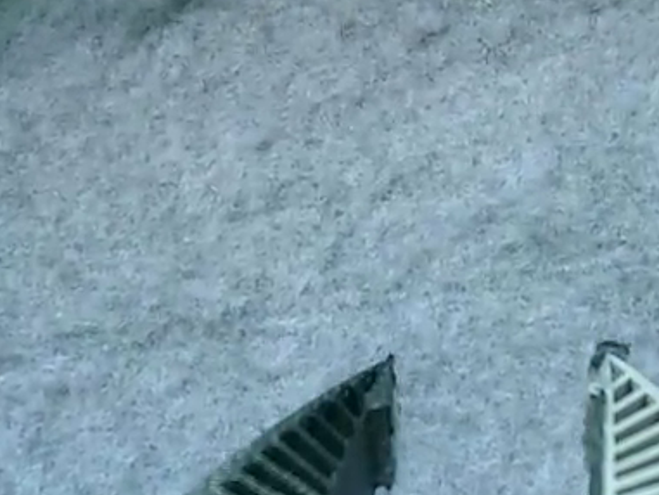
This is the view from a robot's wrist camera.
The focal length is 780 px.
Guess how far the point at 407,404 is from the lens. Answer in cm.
18.6 centimeters
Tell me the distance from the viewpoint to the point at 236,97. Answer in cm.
24.2 centimeters
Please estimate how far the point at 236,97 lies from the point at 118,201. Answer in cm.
4.6 centimeters
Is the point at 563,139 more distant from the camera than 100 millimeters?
yes
